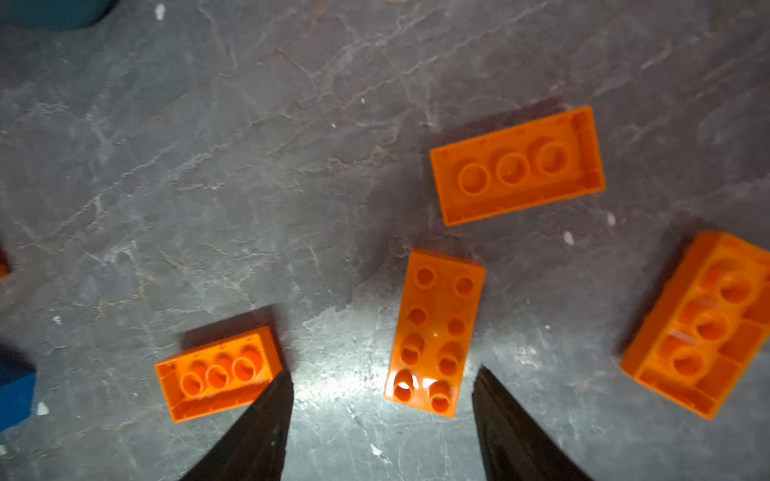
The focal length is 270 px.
> What's the sideways correction so the jaws line up with the orange plate located at column 533, row 164, in centimetres?
That's 6.5cm to the right.
> So how far away from us is the orange plate located at column 533, row 164 in this picture, in centimetres?
The depth is 11.2cm.
> Should the TCP slide left or right to align with the orange lego located at column 445, row 281?
Right, as far as I can tell.
> How much should the hand move up or down, in its own frame, to line up with the orange plate located at column 533, row 164, in centimetres?
Should be 6.1cm up.
> Which way in the onboard image, up or down, gets the tool pointing at the orange lego located at column 445, row 281?
Shift up.
